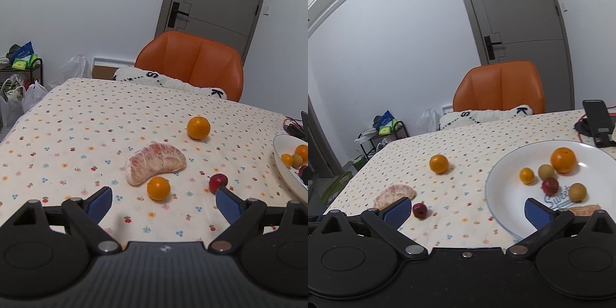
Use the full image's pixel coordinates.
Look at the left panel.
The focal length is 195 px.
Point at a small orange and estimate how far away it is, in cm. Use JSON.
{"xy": [158, 188], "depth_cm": 19.8}
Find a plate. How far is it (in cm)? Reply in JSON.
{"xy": [287, 175], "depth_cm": 24.6}
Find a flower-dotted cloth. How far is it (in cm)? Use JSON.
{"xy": [68, 136], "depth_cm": 25.9}
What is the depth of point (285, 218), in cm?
7.2
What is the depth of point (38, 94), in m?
1.15
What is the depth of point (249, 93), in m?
1.59
